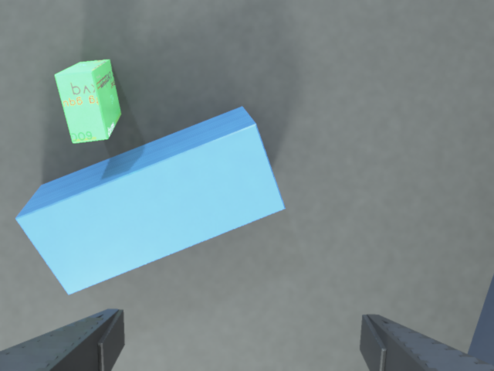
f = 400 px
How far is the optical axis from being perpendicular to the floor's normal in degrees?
65
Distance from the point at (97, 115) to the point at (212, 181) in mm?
82
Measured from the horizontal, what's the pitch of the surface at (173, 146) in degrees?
90
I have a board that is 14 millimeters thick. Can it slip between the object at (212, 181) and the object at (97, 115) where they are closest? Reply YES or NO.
YES.
